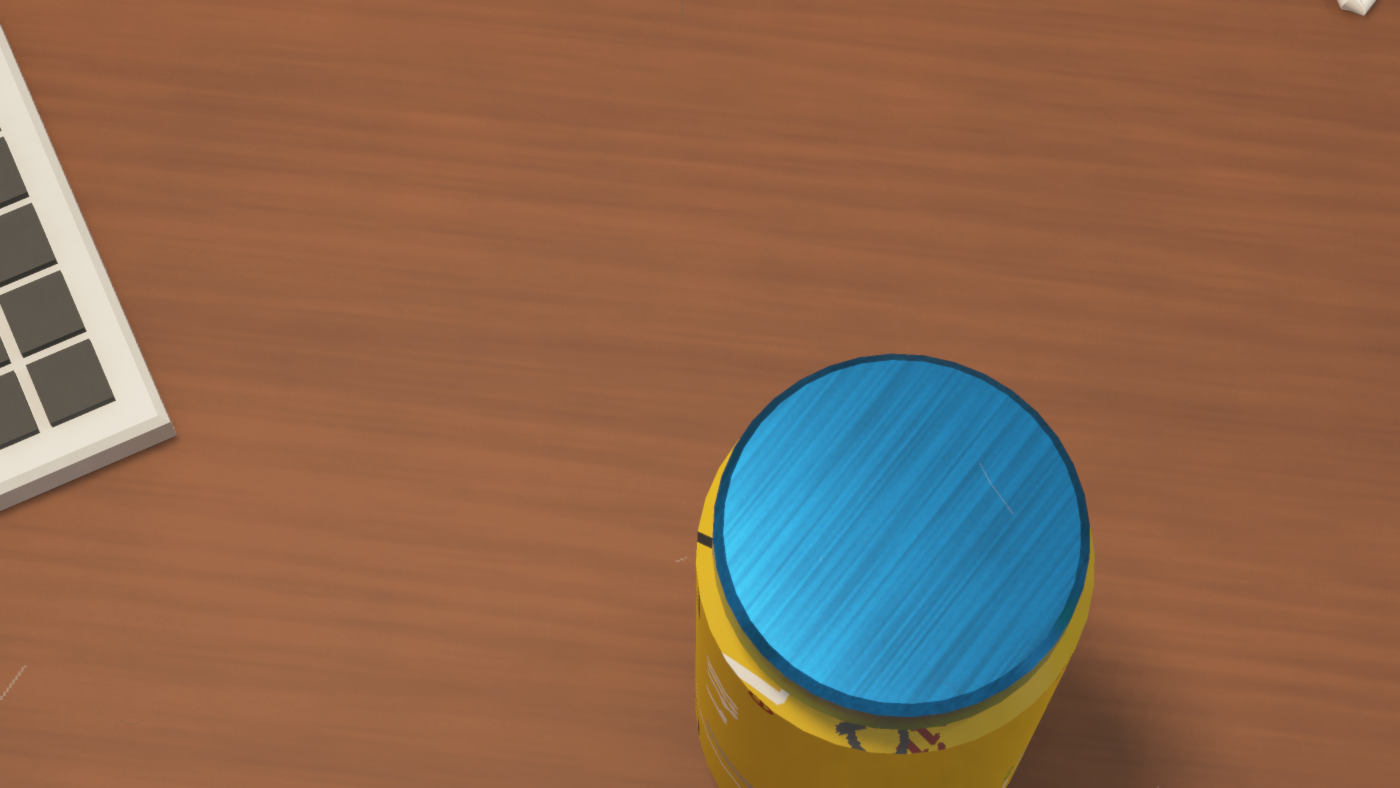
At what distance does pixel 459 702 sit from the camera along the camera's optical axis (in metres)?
0.702

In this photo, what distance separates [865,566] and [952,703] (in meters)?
0.030

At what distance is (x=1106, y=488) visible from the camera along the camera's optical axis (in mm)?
719

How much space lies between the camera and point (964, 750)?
57.4 cm

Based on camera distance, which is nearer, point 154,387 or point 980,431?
point 980,431

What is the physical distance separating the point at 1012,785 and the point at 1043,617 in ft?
0.496

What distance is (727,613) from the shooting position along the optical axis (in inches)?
22.19

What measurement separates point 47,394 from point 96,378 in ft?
0.039

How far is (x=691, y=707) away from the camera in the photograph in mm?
702

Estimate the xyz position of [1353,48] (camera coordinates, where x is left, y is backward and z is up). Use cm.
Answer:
(-16.3, -75.6, 8.6)

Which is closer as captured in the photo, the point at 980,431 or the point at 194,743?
the point at 980,431

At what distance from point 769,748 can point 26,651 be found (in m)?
0.202

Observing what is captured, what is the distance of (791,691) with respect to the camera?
22.03 inches

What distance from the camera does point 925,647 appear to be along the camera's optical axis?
21.73 inches

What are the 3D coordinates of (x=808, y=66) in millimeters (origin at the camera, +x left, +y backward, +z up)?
(-27, -754, 82)

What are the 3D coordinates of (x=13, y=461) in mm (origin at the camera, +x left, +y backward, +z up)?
(160, -706, -16)

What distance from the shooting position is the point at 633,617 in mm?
709

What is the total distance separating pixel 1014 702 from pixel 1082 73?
0.771ft

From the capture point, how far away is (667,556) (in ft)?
2.341

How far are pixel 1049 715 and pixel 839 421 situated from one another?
0.162m

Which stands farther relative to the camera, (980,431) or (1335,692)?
(1335,692)
